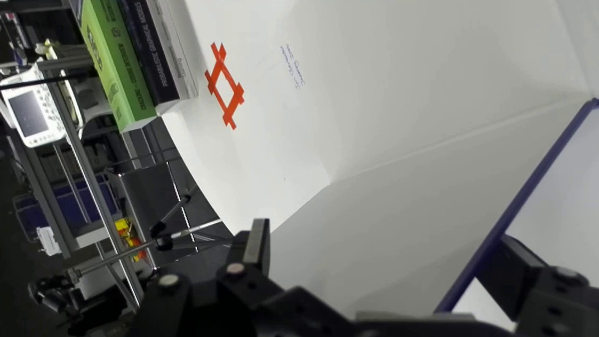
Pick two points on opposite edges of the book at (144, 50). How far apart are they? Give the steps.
Physical span ≈ 4.7 cm
Opposite edges: (136, 54), (160, 45)
Apparent span = √((160 − 136)² + (54 − 45)²) = 26 px
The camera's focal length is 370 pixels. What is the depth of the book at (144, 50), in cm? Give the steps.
Distance = focal length × physical span ÷ apparent span = 370 × 4.7 ÷ 26 = 66.9 cm
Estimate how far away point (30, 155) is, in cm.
246.0
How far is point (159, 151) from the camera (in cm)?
412.0
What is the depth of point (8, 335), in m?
4.568
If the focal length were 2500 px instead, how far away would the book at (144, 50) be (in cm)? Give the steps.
Distance = focal length × physical span ÷ apparent span = 2500 × 4.7 ÷ 26 = 451.9 cm
